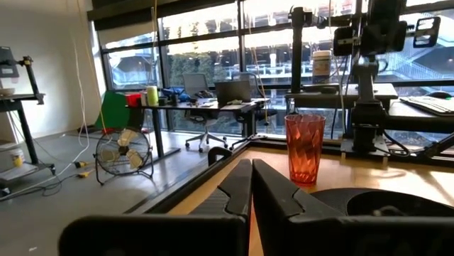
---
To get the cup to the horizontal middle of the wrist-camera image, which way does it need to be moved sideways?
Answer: left
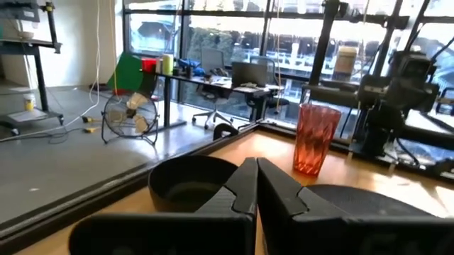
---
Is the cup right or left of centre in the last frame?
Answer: right
